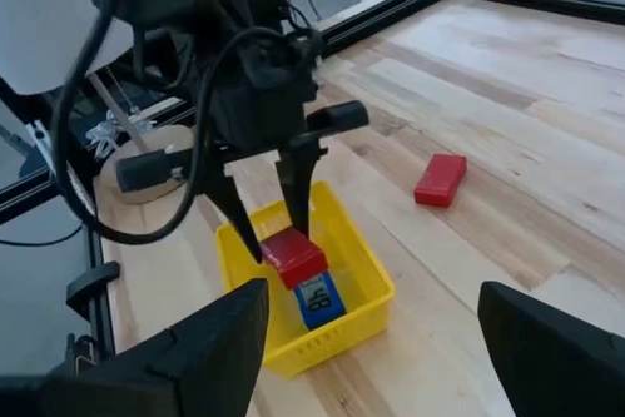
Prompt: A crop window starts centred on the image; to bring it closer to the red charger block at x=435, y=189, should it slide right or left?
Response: right

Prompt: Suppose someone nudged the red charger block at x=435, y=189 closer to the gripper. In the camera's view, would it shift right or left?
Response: left

